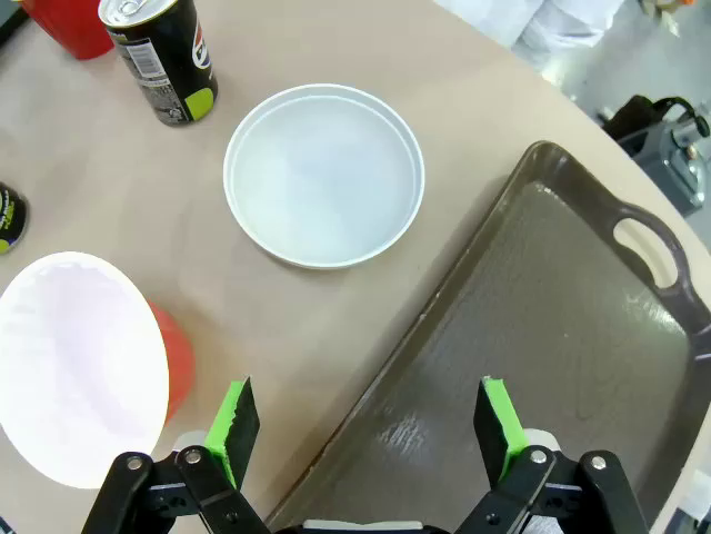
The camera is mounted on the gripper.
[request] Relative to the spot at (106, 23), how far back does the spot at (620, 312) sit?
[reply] Just about 127 mm.
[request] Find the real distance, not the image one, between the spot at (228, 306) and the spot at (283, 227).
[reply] 62 mm or so.
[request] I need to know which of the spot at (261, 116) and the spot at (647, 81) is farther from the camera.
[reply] It would be the spot at (647, 81).
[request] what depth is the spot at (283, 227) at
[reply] Approximately 256 mm.
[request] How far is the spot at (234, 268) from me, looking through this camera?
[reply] About 249 mm.
